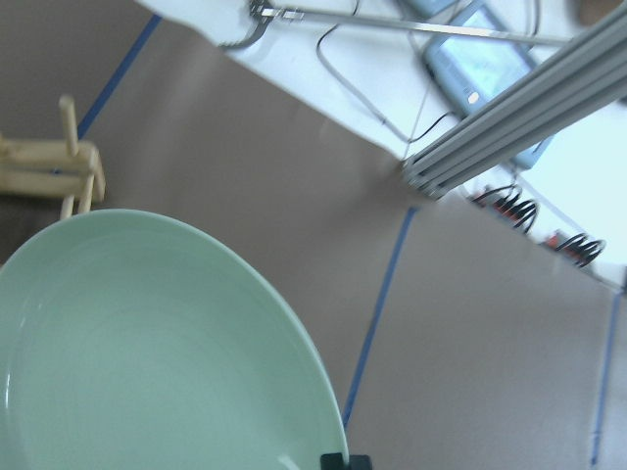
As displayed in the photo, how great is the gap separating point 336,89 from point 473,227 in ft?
1.21

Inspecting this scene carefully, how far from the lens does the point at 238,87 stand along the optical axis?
0.53m

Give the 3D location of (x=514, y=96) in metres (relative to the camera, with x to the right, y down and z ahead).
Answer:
(0.206, -0.144, 0.466)

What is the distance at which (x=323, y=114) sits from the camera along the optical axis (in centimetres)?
55.9

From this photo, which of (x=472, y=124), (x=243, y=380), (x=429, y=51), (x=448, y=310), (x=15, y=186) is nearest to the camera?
(x=243, y=380)

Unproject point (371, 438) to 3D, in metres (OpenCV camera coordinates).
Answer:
(0.063, 0.219, 0.494)

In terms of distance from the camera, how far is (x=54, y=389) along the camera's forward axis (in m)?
0.20

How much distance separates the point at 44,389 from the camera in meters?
0.20

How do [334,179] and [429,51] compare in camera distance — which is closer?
[334,179]

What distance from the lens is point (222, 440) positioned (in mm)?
187

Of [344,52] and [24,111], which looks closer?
[24,111]

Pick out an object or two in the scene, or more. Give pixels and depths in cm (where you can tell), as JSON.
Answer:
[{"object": "plate", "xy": [148, 343], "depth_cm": 19.7}, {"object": "rack peg", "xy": [70, 122]}]

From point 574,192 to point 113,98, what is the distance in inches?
36.44

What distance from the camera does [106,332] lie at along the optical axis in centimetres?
20.1

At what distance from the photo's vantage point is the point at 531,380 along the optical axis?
1.909 ft

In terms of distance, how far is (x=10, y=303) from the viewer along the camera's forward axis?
20.2cm

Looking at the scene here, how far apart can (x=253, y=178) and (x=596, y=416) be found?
0.55 meters

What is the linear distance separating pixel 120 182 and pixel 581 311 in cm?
61.6
